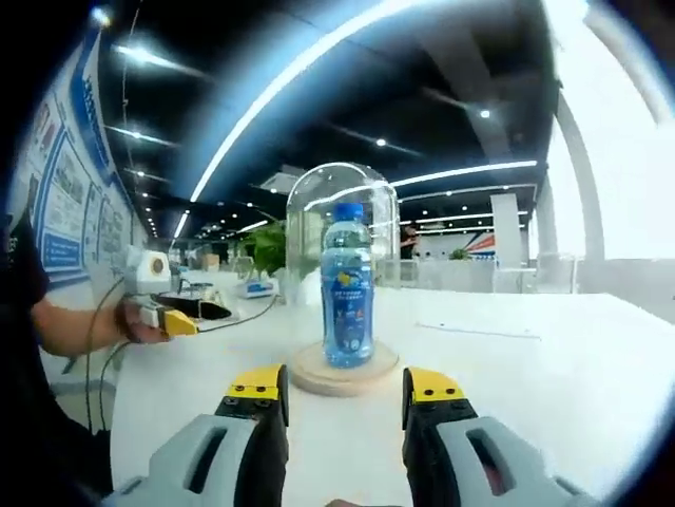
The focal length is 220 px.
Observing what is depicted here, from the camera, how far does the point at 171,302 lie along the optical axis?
0.828 feet

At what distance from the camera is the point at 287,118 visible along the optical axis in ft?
8.268

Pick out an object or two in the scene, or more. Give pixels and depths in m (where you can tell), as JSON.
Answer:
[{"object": "white table", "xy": [548, 370]}, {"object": "clear glass dome cover", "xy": [343, 196]}, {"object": "cable", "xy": [243, 321]}, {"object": "blue Mizone bottle", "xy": [348, 285], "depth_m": 0.253}]

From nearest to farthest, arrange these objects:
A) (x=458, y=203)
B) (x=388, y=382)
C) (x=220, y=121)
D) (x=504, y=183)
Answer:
(x=388, y=382) → (x=220, y=121) → (x=504, y=183) → (x=458, y=203)

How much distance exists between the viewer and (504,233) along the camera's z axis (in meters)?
3.992

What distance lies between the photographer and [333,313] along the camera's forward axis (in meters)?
0.260

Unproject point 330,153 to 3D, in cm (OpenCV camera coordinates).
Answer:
(-25.6, -177.0, 339.9)

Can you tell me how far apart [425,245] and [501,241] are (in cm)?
183.0

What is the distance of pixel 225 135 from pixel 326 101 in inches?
61.31

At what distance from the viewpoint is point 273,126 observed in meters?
2.638

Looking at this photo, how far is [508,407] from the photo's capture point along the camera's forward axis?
0.142 m

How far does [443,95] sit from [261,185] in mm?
3759

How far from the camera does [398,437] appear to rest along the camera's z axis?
13.9 cm

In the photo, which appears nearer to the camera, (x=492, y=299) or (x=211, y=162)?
(x=492, y=299)

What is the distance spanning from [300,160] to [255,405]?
13.070ft

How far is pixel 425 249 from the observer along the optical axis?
197.08 inches

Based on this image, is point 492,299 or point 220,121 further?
point 220,121

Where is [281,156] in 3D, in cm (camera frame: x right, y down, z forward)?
(-110.9, -176.6, 340.3)
